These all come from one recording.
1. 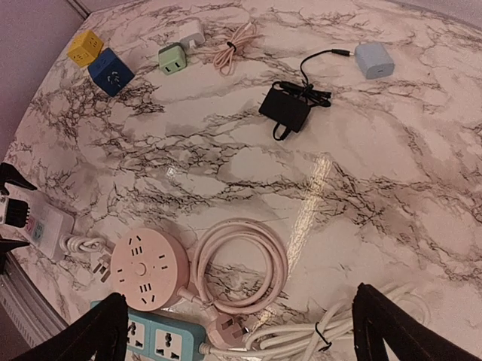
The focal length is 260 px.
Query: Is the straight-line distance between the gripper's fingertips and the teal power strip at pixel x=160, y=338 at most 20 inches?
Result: Yes.
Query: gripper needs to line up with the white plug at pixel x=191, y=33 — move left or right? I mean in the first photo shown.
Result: left
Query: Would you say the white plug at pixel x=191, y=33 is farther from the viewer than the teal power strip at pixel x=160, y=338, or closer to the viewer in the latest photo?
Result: farther
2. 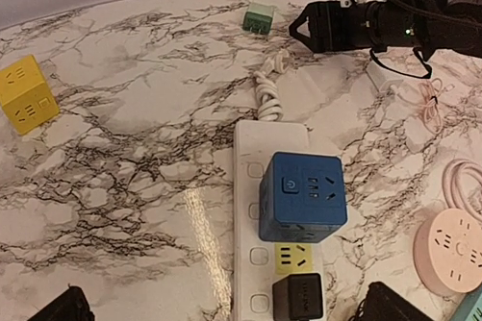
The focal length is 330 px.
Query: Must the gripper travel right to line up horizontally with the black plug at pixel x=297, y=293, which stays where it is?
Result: Yes.
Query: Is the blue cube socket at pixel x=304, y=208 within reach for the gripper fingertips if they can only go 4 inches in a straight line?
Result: No.
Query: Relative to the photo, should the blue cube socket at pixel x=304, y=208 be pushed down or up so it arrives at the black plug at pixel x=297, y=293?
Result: down
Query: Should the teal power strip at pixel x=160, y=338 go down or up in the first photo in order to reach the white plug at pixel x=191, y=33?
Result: up
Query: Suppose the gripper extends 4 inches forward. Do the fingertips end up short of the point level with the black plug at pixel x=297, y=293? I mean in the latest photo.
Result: No.
